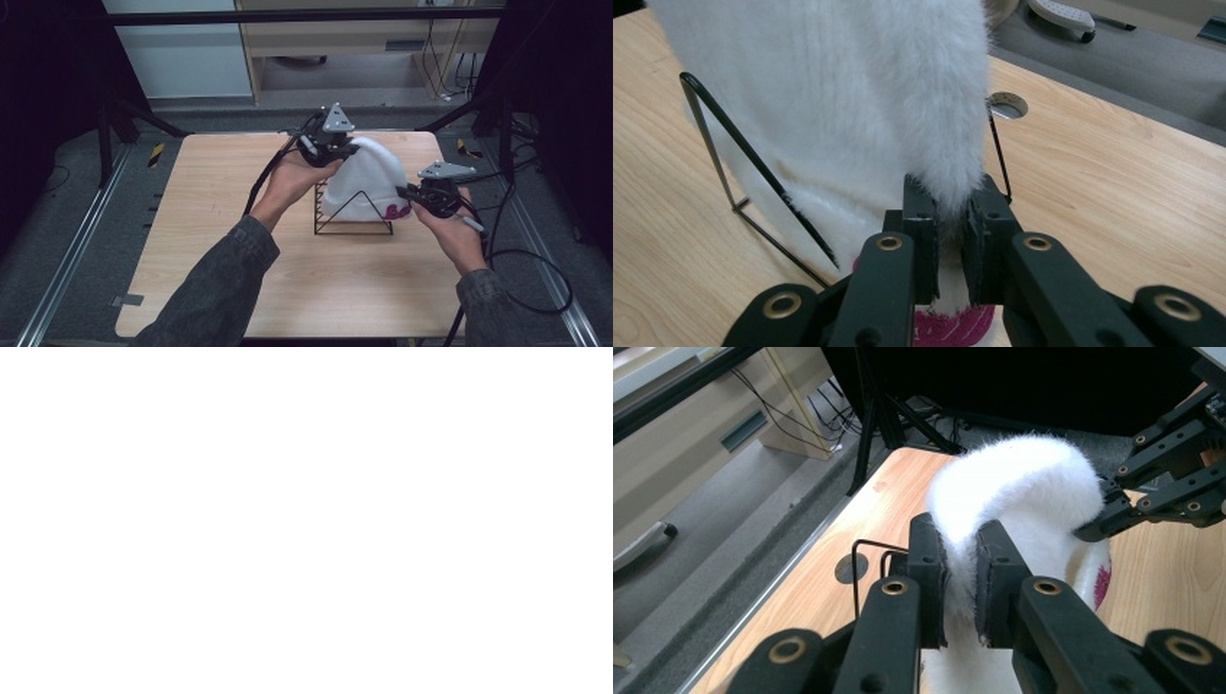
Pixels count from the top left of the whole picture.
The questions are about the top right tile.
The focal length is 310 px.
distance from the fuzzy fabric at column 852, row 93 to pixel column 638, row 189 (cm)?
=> 30.2 cm.
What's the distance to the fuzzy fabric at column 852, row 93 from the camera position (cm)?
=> 9.2 cm.
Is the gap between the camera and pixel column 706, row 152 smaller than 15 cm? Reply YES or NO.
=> NO.
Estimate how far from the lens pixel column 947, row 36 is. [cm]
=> 7.3 cm.
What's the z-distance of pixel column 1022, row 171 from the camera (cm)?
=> 31.2 cm.
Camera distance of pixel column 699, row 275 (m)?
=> 0.237 m.
